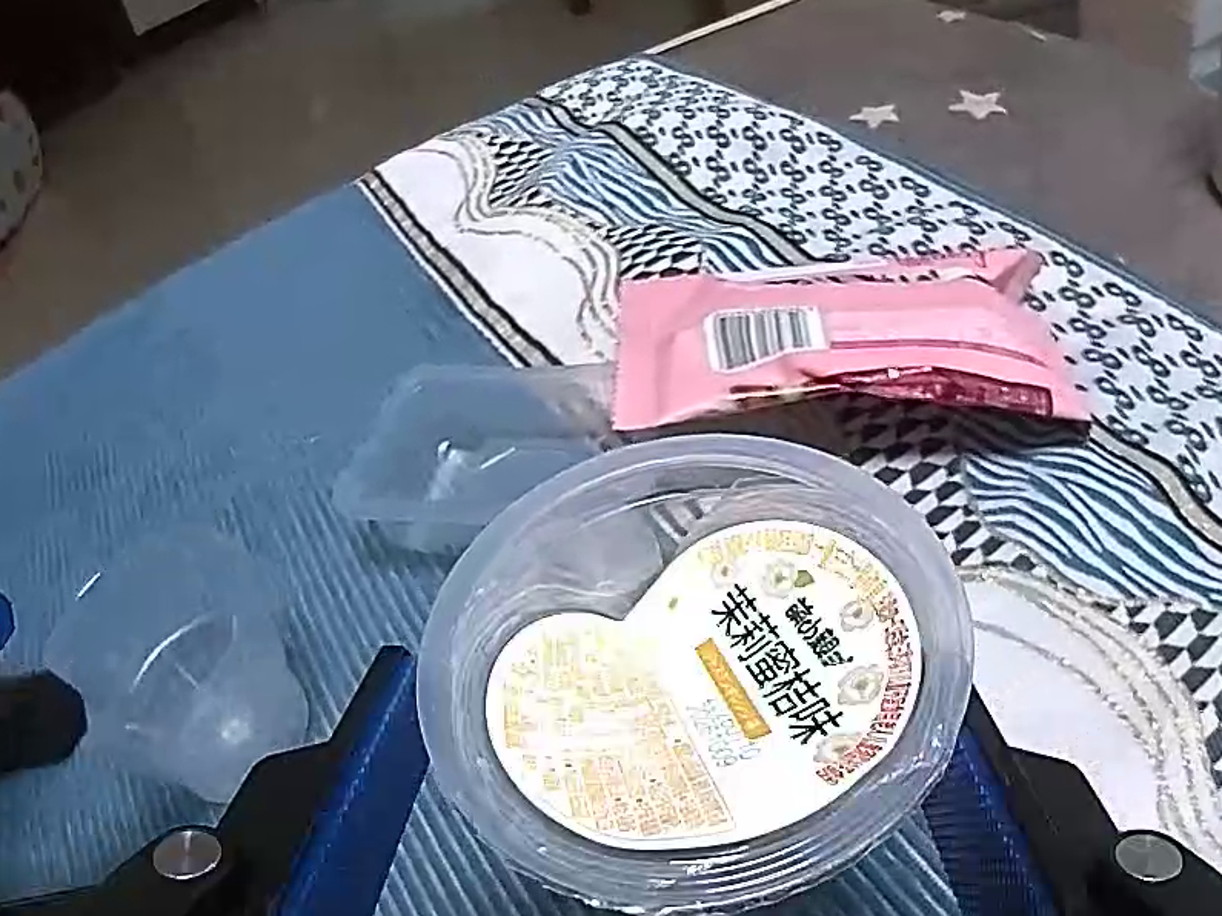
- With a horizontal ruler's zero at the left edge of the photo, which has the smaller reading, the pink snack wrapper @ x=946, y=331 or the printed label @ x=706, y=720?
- the printed label
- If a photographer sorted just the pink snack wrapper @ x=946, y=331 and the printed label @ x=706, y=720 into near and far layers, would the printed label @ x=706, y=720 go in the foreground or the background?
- the foreground
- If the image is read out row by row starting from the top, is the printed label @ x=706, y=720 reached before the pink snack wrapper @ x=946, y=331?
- no
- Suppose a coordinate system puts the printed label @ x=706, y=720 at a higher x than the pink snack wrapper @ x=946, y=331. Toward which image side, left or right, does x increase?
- left
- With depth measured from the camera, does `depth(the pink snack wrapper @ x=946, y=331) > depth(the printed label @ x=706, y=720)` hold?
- yes
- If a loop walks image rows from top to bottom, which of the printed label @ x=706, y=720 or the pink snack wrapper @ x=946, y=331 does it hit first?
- the pink snack wrapper
